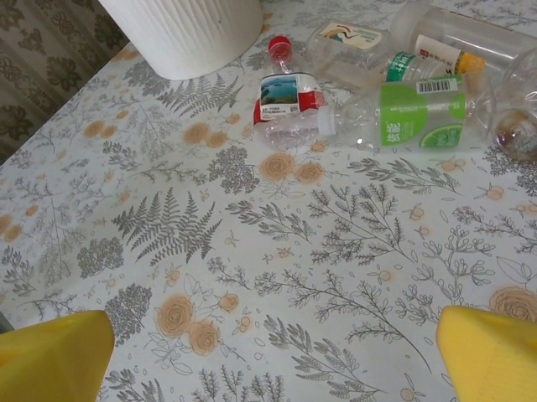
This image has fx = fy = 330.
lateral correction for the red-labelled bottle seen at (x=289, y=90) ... Right: 2.4 centimetres.
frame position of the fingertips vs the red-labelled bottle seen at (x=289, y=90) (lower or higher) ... Lower.
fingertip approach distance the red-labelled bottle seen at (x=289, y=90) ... 34.3 centimetres.
